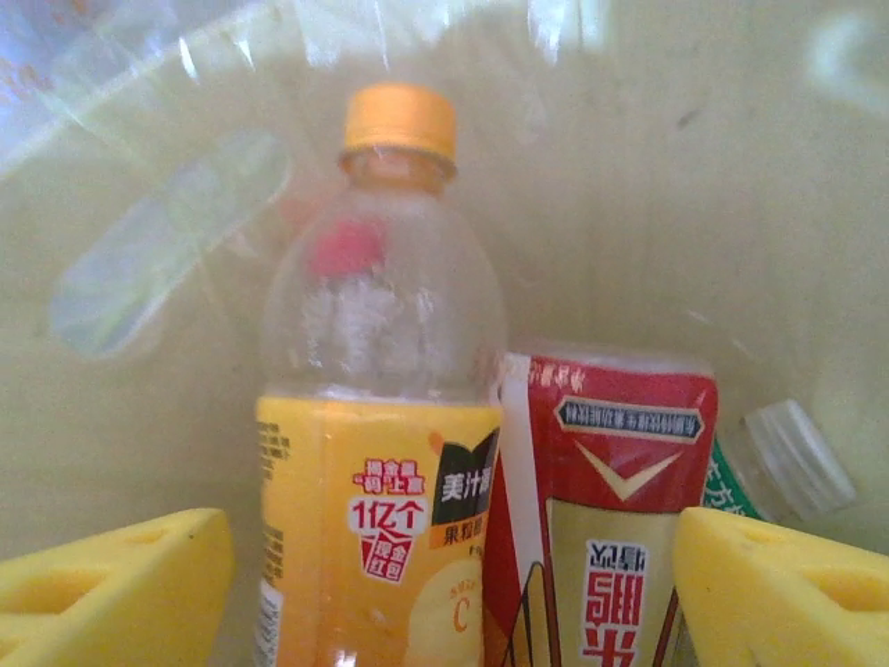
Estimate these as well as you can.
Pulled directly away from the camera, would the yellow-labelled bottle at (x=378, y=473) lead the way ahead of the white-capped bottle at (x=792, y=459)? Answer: no
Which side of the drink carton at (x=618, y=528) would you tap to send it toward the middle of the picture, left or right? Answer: right
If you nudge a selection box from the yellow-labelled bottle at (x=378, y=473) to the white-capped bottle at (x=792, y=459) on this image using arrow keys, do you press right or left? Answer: right
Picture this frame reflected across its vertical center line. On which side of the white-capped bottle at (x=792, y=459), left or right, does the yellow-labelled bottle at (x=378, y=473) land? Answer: right
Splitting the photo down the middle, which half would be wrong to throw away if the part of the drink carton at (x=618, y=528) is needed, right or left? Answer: right
